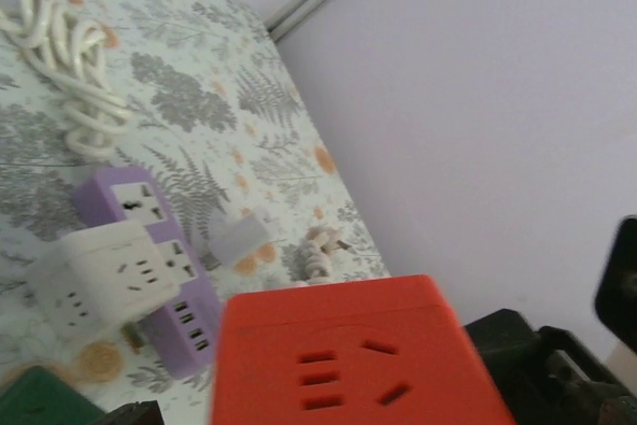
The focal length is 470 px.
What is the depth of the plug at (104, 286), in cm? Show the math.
Physical size ≈ 5.9 cm
Edges: (73, 232), (125, 323)
Apparent size = sqrt((125 - 73)^2 + (323 - 232)^2) = 105 px
Depth = focal length * physical size / apparent size = 470 * 5.9 / 105 = 26.4 cm
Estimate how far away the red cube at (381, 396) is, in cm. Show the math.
Physical size ≈ 5.6 cm
Edges: (214, 396), (499, 396)
Apparent size = 499 - 214 = 285 px
Depth = focal length * physical size / apparent size = 470 * 5.6 / 285 = 9.2 cm
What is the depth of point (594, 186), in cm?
63.6
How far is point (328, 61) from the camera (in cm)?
76.3
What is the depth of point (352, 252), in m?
0.65
